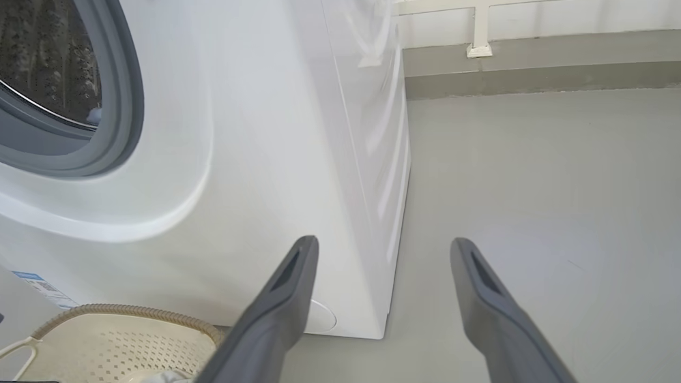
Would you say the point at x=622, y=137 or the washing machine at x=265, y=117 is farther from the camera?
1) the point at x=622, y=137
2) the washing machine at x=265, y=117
1) the point at x=622, y=137
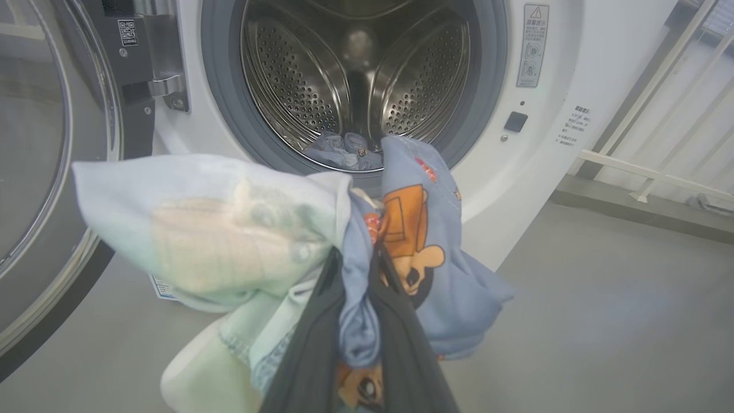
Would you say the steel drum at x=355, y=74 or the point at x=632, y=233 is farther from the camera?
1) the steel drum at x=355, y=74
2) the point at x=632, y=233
2) the point at x=632, y=233
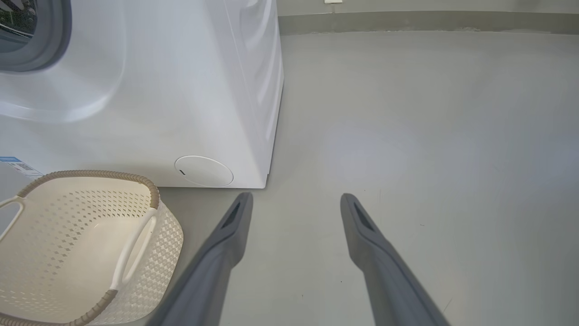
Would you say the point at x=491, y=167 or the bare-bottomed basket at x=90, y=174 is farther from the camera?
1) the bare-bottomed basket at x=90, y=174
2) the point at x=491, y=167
2) the point at x=491, y=167
